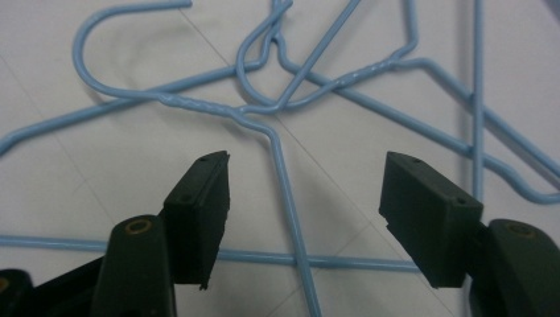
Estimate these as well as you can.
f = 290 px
Query: Where along the depth axis is the point at (379, 90), counting from the camera?
Result: 0.155 m.
Query: Measure how far the point at (239, 197) and the point at (304, 221) are from each other.
Result: 0.033 m.
Query: Work out how far the point at (304, 221) is from the camera's viewpoint.
Result: 0.135 m.
Query: What's the distance from my viewpoint to the point at (160, 131)?
Result: 0.144 m.
Query: Estimate how far the point at (379, 90) lies from the point at (344, 206) in the physical scene.
Result: 0.067 m.
